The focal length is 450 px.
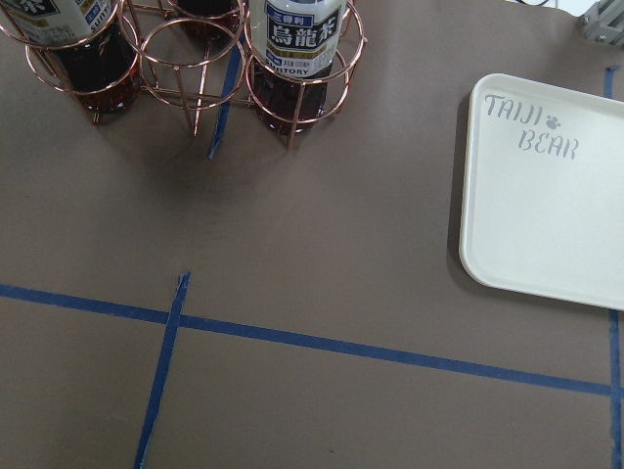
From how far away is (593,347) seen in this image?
1.373ft

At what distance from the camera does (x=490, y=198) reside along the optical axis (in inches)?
17.37

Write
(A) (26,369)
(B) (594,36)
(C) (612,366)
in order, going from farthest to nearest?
(B) (594,36)
(C) (612,366)
(A) (26,369)

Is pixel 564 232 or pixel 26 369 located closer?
pixel 26 369

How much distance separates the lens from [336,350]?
0.39m

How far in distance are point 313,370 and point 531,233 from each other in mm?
245

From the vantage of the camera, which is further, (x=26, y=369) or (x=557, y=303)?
(x=557, y=303)

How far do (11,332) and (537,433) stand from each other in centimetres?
44.8

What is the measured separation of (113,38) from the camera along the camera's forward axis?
13.17 inches

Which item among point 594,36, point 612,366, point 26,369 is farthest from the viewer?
point 594,36

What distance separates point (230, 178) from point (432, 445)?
0.950 feet

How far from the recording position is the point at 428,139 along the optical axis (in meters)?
0.45

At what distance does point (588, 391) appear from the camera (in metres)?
0.41

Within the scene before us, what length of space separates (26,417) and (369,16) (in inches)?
18.97

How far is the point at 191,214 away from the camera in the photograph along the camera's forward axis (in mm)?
403

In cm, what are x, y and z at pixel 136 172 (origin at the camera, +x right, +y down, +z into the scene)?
(-15.7, -5.5, 40.6)

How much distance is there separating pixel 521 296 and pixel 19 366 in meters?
0.43

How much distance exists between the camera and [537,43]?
496mm

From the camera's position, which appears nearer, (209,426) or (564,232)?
(209,426)

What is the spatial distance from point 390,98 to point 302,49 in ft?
0.58

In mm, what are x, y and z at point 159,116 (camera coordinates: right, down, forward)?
(-141, -110, 422)

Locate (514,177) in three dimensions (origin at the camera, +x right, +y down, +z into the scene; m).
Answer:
(0.201, -0.056, 0.450)

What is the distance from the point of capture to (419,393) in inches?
15.33
